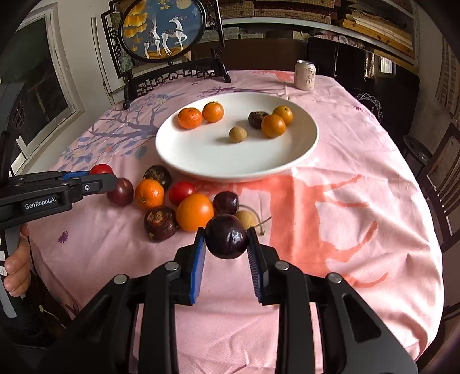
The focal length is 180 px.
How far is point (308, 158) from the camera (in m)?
0.232
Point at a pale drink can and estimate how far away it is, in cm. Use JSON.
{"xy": [305, 70], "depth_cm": 39.1}
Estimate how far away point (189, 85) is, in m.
0.556
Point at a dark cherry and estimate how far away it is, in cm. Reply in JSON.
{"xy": [226, 203], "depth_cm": 17.4}
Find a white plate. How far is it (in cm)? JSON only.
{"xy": [201, 152], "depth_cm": 26.0}
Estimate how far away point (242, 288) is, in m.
0.137
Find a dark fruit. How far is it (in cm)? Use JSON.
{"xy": [226, 236], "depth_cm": 10.6}
